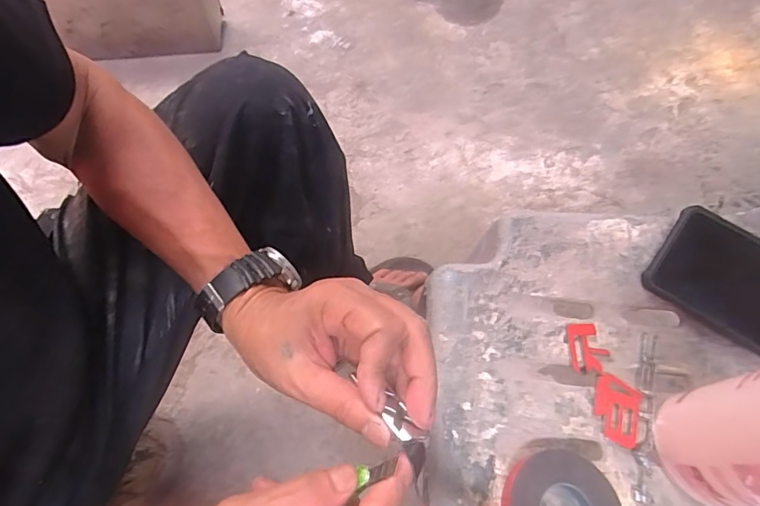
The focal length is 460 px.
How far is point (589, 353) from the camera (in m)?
0.361
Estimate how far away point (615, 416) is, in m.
0.347
